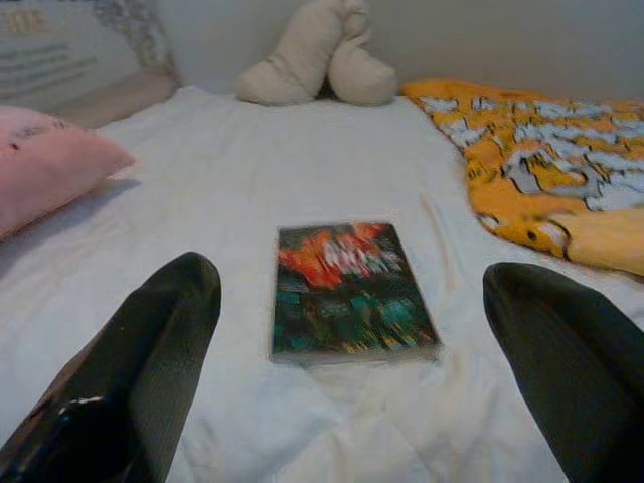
For point (174, 191) and point (366, 453), which is farther from the camera?
=> point (174, 191)
What depth does the camera see point (423, 250) at in inches?
=> 19.1 inches
Depth estimate for point (348, 360), please. [inches]
=> 13.3 inches
How much distance separates the camera from point (328, 187) in inches?
=> 25.4 inches
